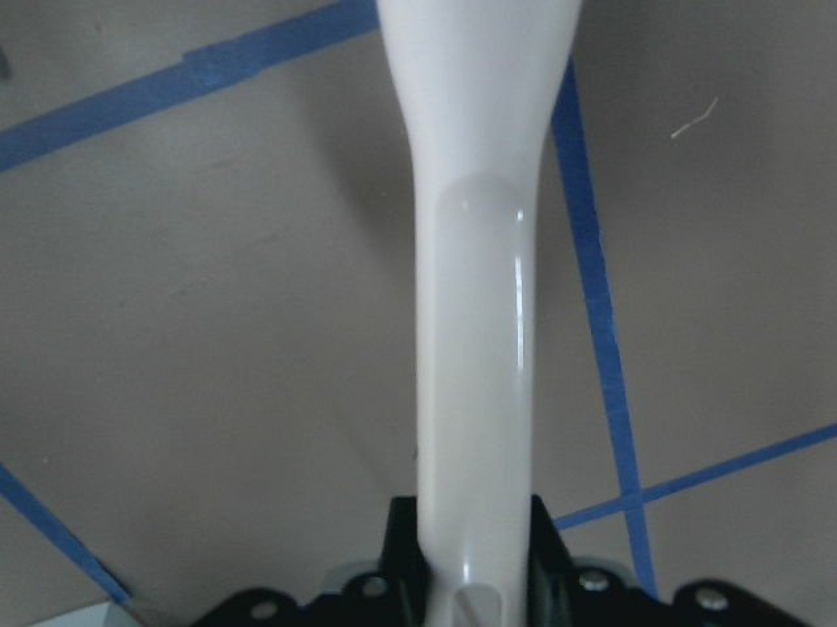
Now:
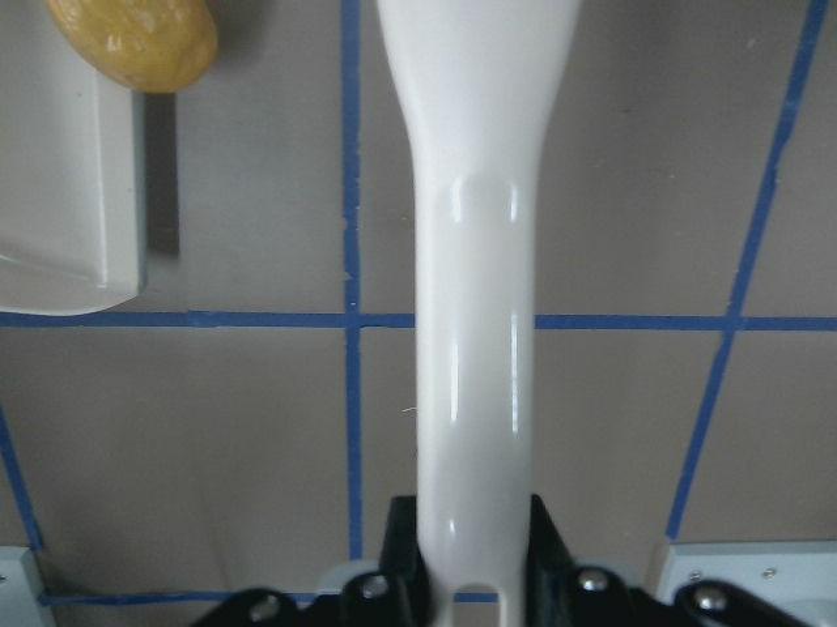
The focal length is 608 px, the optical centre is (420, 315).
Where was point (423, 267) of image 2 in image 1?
moved
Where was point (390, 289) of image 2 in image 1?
out of view
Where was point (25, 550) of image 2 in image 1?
[107, 606]
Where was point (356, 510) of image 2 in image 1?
[610, 364]
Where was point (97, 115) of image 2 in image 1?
out of view
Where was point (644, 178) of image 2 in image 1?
out of view
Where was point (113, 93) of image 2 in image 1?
out of view
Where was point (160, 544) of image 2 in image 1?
[305, 527]
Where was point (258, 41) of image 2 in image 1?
out of view
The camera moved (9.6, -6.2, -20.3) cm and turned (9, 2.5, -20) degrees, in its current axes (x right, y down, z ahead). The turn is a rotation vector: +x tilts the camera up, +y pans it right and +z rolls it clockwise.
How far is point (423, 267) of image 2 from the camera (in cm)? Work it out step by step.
Match in image 1: it moved, so can't triangulate
Depth ~ 12.8 cm
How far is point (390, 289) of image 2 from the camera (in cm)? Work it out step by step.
Match in image 1: out of view, so can't triangulate
Depth ~ 37.6 cm
